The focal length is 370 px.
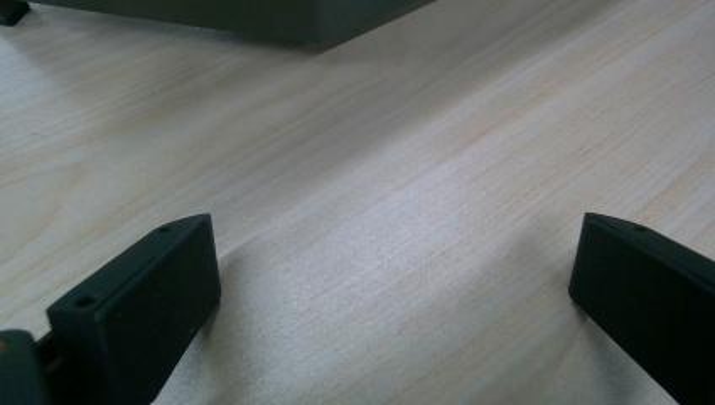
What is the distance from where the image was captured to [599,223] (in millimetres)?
83

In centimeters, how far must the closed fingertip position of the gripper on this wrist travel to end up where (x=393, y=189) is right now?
3.3

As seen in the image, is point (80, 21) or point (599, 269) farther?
point (80, 21)

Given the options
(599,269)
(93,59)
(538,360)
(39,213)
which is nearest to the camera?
(599,269)

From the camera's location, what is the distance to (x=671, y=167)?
0.146 meters

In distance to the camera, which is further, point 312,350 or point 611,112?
point 611,112

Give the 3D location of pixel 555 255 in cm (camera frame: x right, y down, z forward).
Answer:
(7.0, 1.9, 12.8)

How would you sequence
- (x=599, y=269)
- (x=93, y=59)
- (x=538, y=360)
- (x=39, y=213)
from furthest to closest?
(x=93, y=59), (x=39, y=213), (x=538, y=360), (x=599, y=269)

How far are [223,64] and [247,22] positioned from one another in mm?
24

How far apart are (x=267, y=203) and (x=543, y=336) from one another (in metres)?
0.106

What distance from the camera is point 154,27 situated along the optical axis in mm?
206

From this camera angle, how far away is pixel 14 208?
14.8 centimetres

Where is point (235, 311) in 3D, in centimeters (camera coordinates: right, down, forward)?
(-4.1, 3.6, 12.2)

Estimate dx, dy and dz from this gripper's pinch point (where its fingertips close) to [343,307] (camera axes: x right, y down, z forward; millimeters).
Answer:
(-14, 27, 8)

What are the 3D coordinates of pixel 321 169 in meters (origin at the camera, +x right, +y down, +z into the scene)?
(-0.015, -0.013, 0.148)

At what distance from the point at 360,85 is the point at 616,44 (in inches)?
5.17

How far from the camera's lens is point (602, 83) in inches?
6.67

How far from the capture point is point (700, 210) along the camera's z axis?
137mm

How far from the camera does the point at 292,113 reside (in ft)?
0.547

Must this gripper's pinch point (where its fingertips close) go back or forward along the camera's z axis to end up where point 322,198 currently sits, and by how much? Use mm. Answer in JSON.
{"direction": "forward", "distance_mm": 28}

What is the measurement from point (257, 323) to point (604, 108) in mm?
170

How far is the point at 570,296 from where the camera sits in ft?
0.396

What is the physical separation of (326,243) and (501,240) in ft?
0.208

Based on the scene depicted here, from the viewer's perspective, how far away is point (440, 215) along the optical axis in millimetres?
138

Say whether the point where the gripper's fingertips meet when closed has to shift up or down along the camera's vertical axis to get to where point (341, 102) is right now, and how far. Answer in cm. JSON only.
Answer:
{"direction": "up", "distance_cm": 5.4}

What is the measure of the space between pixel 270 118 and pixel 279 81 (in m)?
0.024

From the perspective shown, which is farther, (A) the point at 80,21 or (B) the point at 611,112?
(A) the point at 80,21
